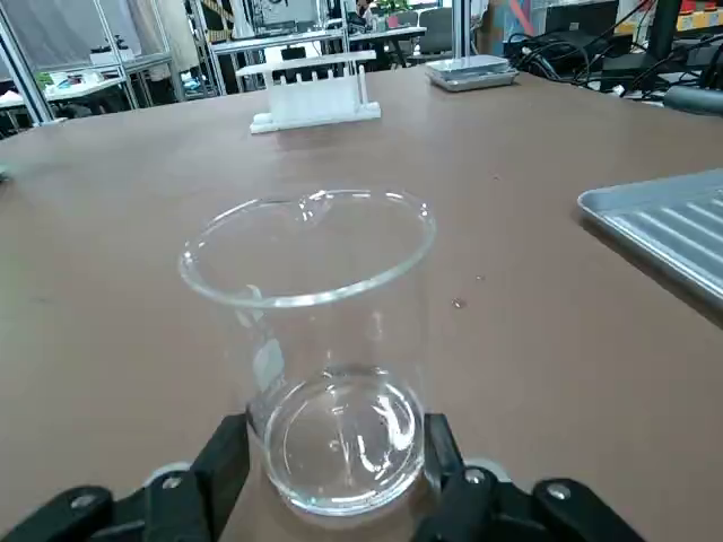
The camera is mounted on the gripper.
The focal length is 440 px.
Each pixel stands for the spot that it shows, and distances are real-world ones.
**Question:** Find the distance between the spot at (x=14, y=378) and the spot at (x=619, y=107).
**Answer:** Roughly 71.8 centimeters in a straight line.

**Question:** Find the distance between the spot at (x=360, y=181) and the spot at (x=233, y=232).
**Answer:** Roughly 31.6 centimeters in a straight line.

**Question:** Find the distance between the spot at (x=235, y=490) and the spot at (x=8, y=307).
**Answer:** Roughly 29.3 centimeters in a straight line.

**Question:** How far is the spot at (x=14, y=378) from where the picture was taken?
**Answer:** Roughly 24.5 centimeters from the viewpoint.

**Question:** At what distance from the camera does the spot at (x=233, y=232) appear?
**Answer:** Depth: 16.4 centimeters.

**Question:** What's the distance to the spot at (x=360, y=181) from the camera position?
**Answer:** That's 46.6 centimeters.

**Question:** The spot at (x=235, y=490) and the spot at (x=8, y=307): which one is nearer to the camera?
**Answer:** The spot at (x=235, y=490) is nearer the lens.

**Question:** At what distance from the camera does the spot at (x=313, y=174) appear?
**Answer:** Roughly 50.4 centimeters.

